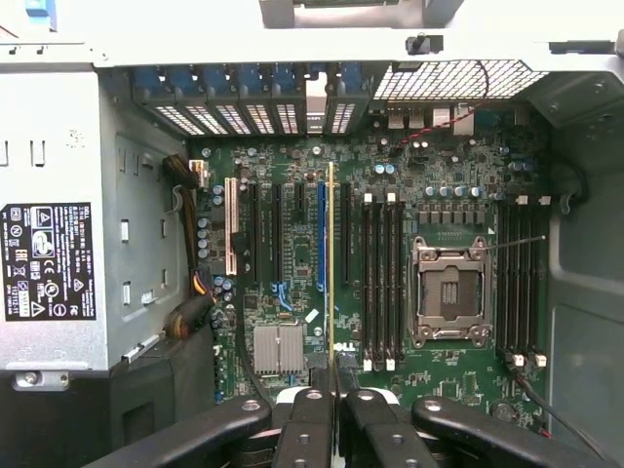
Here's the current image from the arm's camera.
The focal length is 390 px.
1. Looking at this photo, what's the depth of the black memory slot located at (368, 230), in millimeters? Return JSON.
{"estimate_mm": 348}
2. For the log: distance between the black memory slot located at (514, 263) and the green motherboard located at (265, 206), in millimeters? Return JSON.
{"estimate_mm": 234}
